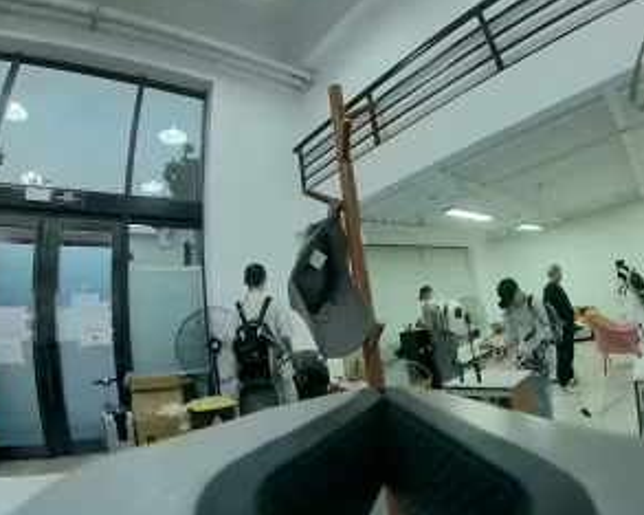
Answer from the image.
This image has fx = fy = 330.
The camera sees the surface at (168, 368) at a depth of 3.58 m.
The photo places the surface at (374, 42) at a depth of 3.53 m.
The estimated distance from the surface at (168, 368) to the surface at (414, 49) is 4.36 m.
